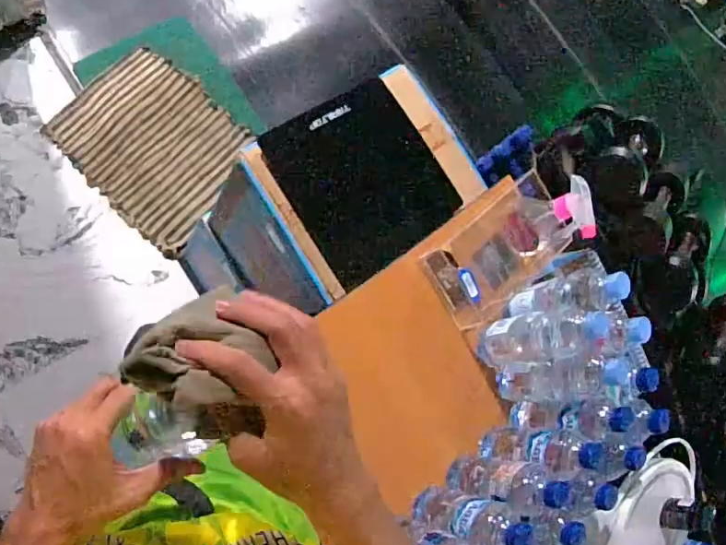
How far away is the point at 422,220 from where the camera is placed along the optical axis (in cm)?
88.3

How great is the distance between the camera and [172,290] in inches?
54.96

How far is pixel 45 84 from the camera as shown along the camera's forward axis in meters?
1.347

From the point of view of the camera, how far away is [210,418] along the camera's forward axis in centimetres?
34.0

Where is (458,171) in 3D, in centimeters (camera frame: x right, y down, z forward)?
(16.4, -16.1, 93.2)

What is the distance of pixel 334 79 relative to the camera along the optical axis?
1.765 m

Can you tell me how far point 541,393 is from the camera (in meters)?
0.755

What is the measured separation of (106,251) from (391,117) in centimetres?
86.6

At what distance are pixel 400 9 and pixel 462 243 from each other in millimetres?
1429

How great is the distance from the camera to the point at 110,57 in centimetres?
147.8

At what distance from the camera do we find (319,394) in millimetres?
349

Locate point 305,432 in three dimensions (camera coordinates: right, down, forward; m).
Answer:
(-0.031, 0.098, 0.339)

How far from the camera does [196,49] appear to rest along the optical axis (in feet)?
5.185

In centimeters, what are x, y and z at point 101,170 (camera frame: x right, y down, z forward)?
(-68.9, -26.9, 136.8)
